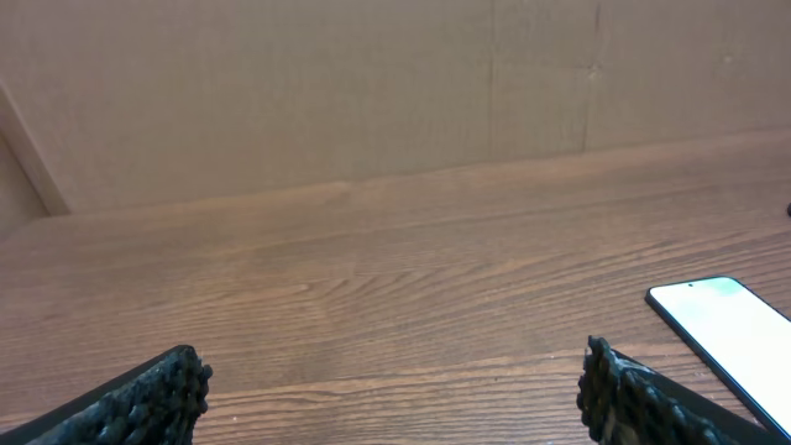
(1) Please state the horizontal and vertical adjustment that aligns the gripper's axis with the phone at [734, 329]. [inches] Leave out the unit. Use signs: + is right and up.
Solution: [+10, -5]
